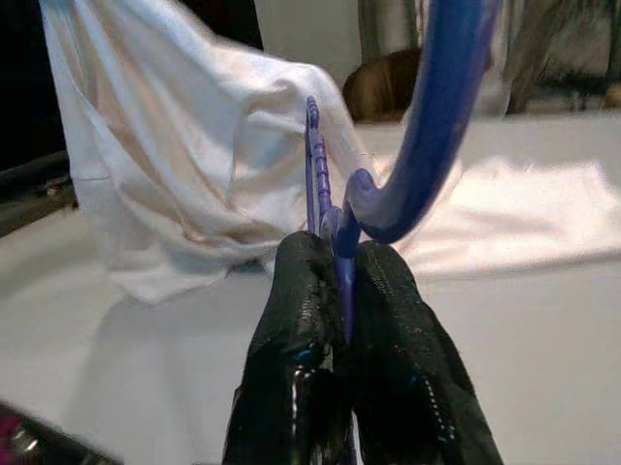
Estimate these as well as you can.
<question>Which object, the surface at <220, 283> or the surface at <22, 422>, has more distance to the camera?</question>
<answer>surface at <220, 283></answer>
<question>Which object, the surface at <167, 381> or the surface at <349, 340>, has more distance to the camera?</question>
<answer>surface at <167, 381></answer>
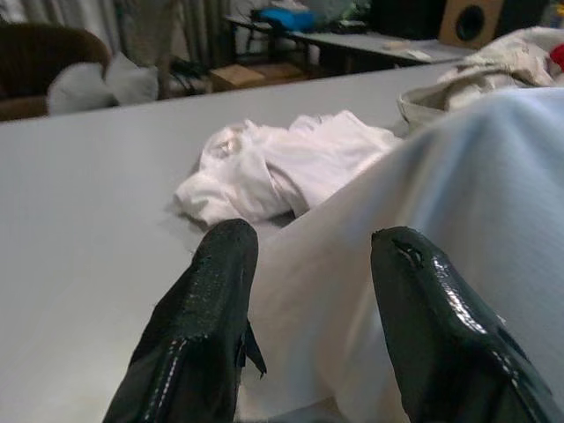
<question>Which object, the surface at <448, 268> or the surface at <411, 174>, has more distance to the camera?</question>
<answer>surface at <411, 174></answer>
<question>Which object, the surface at <195, 309> or the surface at <536, 308>, has more distance to the camera?</question>
<answer>surface at <536, 308></answer>
